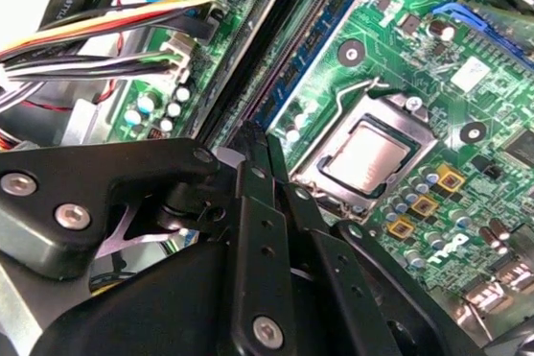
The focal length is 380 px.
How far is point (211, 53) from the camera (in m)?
0.168
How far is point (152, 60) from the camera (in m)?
0.142
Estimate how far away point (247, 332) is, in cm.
6.3
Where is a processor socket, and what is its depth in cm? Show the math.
Location: (359, 157)
Opposite edges: (321, 198), (405, 110)
Size in the image = sqrt((405 - 321)^2 + (198 - 110)^2) = 122 px
Real size: about 6.1 cm
Depth = focal length * real size / size in the image = 380 * 6.1 / 122 = 19.0 cm
